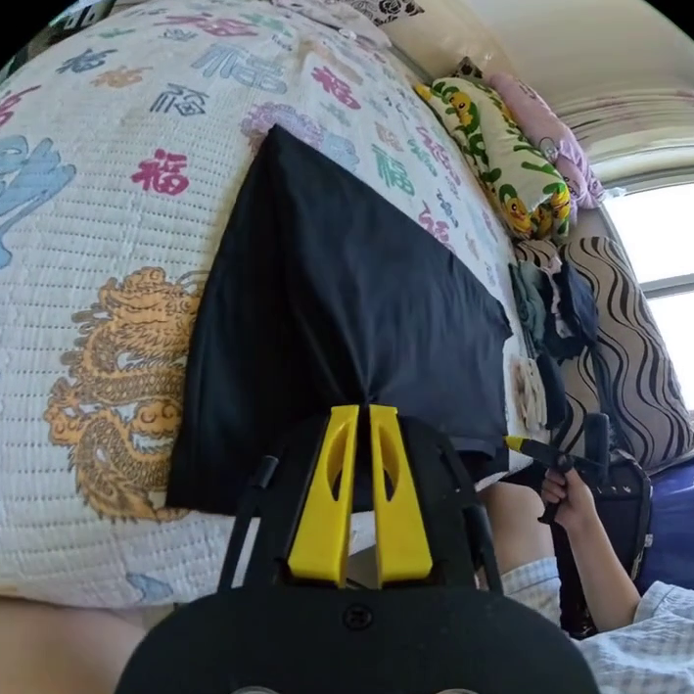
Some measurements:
1. Compute the depth of the point at (133, 535) in camera coordinates. Roughly is fine. Write numbers in words.
Thirteen centimetres
2. Tell me if the point at (253, 224) is farther away than the point at (160, 244). Yes or no?
Yes
3. Distance of the point at (126, 498) from the lens? Roughly is fine. Write numbers in words.
Fourteen centimetres
4. I need the actual distance from the point at (133, 341) to the point at (233, 321), not the on-screen one. Roughly is fine. Write numbers in words.
Nine centimetres
5. Out of the point at (233, 321) and the point at (549, 376), which is closer in?
The point at (233, 321)
6. Along the viewing direction, how far away is the point at (133, 341)? Roughly is fine. Write numbers in words.
Nineteen centimetres
